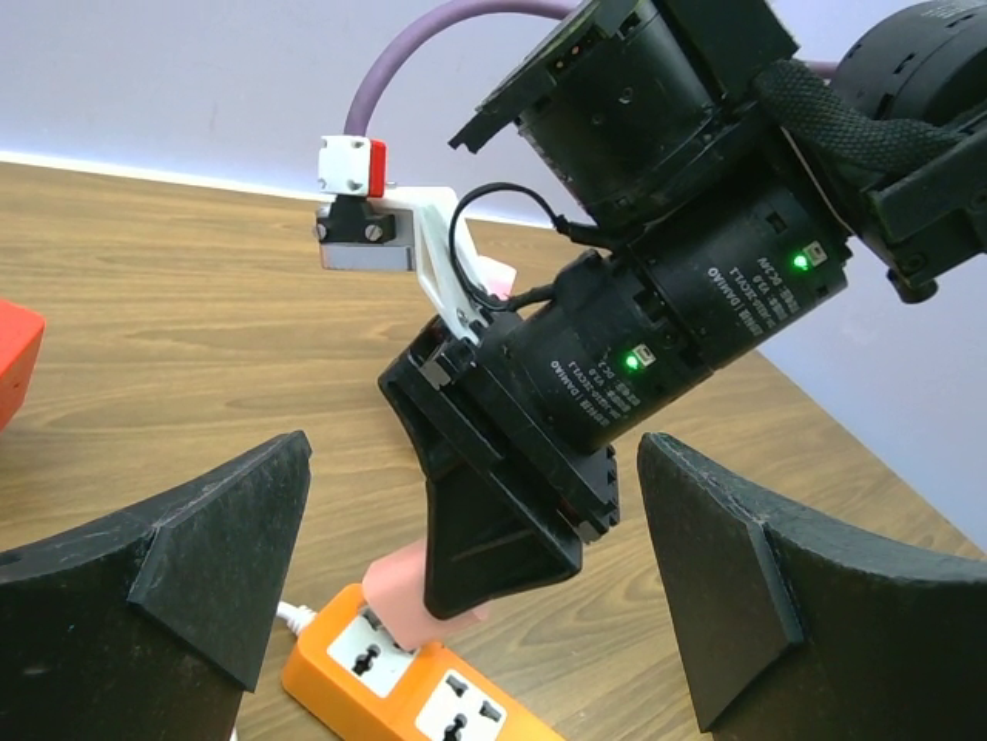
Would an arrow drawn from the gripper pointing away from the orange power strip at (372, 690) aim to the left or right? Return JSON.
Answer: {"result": "right"}
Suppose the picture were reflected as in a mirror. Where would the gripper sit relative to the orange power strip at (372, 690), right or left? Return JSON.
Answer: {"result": "left"}
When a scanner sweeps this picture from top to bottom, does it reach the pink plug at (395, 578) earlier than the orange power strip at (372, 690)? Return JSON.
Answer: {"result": "yes"}
